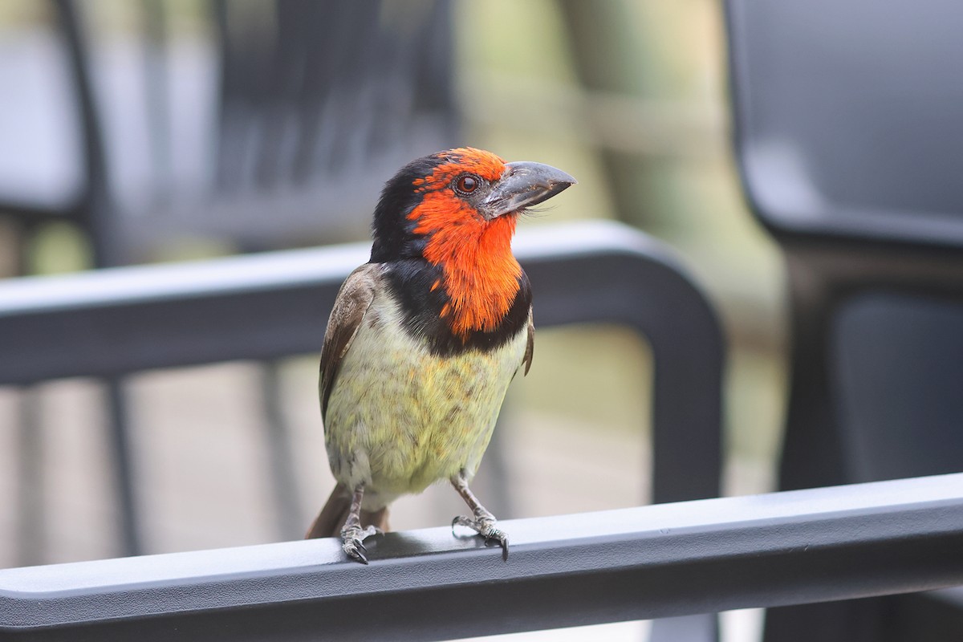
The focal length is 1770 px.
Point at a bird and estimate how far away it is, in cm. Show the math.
Position in the image: (428, 341)
Endpoints: (362, 560), (483, 150)
Apparent size = sqrt((483 - 362)^2 + (560 - 150)^2) = 427 px
Real size: about 14.5 cm
Depth = focal length * real size / apparent size = 1770 * 14.5 / 427 = 60.1 cm
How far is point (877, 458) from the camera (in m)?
0.881
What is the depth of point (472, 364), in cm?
60.2
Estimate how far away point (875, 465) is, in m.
0.879
